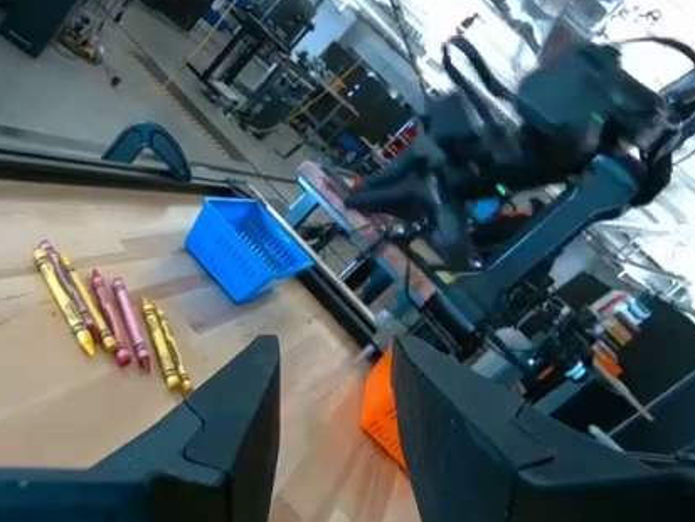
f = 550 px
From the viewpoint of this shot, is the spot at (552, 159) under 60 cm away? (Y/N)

Y

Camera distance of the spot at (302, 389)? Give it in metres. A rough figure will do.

0.53 m

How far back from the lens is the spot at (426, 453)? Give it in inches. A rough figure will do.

3 in

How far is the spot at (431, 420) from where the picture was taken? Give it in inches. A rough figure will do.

3 in

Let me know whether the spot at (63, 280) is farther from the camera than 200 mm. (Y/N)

Y

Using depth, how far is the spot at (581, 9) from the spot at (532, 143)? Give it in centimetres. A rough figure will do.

375 cm

